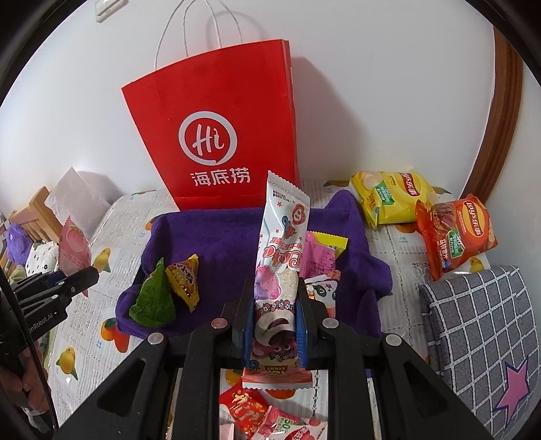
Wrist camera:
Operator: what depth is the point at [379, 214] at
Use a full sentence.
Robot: The camera sees the point at [379, 214] at a depth of 29.2 centimeters.
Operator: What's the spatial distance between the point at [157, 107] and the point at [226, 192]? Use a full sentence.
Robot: Going straight from the point at [157, 107] to the point at [226, 192] covers 17.1 centimeters.
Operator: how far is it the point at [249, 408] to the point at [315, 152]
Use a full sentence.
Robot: The segment joining the point at [249, 408] and the point at [315, 152] has a length of 41.9 centimeters.
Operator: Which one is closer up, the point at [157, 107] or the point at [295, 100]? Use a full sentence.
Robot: Out of the point at [157, 107] and the point at [295, 100], closest to the camera is the point at [157, 107].
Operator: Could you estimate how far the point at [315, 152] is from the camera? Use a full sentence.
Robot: The photo places the point at [315, 152] at a depth of 38.0 centimeters.
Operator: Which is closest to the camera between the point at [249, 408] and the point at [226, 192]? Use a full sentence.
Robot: Between the point at [226, 192] and the point at [249, 408], the nearer to the camera turns out to be the point at [249, 408].
